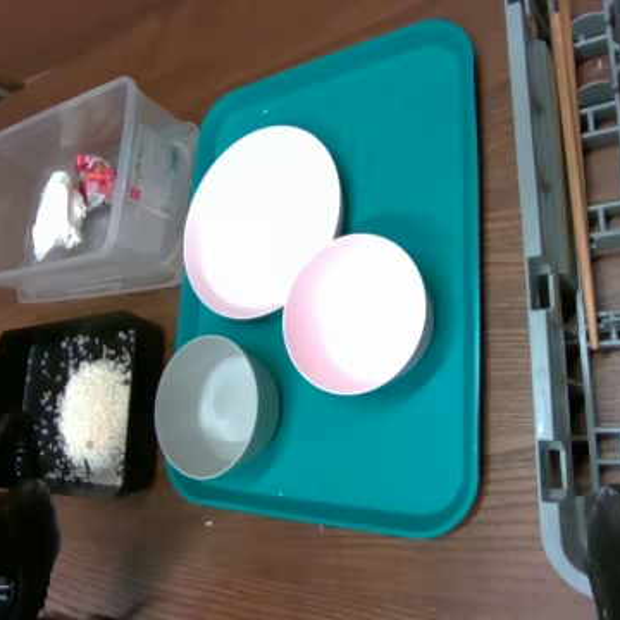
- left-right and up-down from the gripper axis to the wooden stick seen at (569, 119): 16.5 cm to the right, then 3.1 cm up
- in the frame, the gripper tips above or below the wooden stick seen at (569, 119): below
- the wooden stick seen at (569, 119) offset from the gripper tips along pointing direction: 32.2 cm
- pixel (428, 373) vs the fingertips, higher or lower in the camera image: higher
